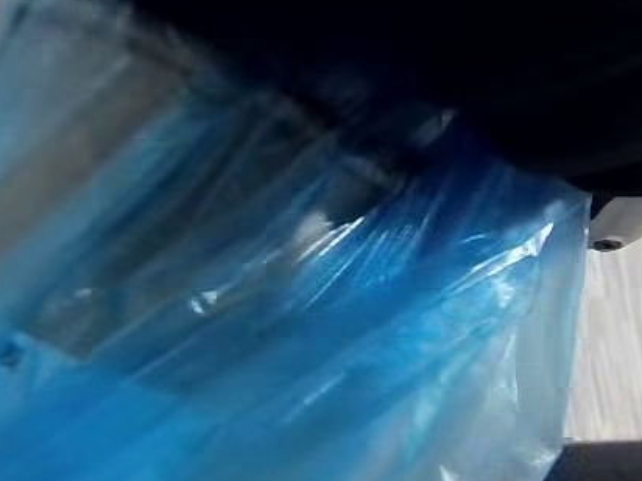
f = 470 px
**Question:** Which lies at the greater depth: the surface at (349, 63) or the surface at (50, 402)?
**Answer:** The surface at (50, 402), I'd say.

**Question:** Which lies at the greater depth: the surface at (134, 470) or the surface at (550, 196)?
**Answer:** The surface at (134, 470), I'd say.

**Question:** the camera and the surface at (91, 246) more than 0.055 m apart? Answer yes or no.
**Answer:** Yes.

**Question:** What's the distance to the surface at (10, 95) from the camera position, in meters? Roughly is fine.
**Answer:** The depth is 0.14 m.

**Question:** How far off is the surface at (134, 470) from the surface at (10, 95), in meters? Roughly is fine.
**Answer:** ~0.10 m

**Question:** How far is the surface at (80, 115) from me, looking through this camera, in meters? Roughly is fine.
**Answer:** Depth: 0.14 m.

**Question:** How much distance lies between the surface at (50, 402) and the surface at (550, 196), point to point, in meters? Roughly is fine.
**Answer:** Roughly 0.13 m.

